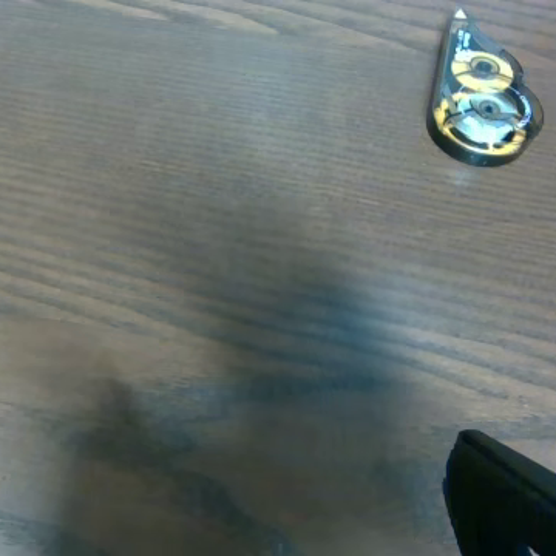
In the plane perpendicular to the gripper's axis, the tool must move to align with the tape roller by 123mm right and 42mm up.
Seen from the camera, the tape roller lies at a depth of 225mm.
